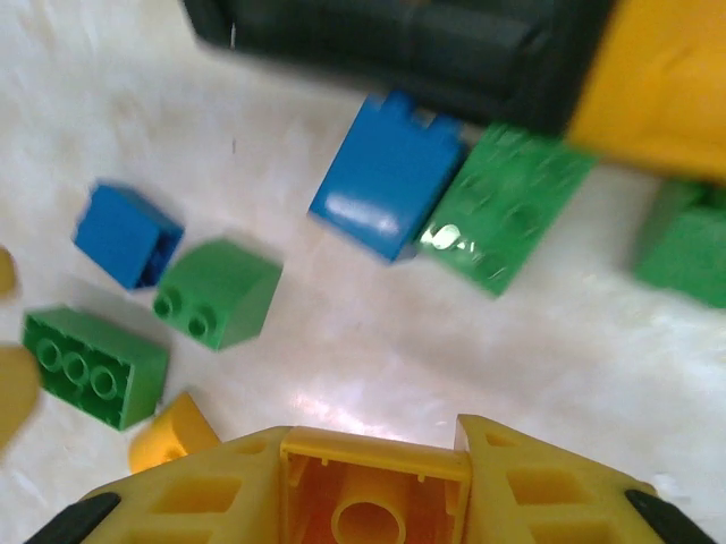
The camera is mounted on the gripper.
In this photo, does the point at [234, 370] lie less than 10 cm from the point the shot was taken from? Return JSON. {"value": false}
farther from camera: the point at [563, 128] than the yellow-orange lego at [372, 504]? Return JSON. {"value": true}
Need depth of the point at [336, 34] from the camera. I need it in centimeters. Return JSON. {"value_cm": 12.7}
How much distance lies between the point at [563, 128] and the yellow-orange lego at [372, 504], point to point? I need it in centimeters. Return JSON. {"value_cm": 9.9}
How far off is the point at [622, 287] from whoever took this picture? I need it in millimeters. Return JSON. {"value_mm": 141}
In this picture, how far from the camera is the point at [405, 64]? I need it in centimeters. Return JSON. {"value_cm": 12.4}
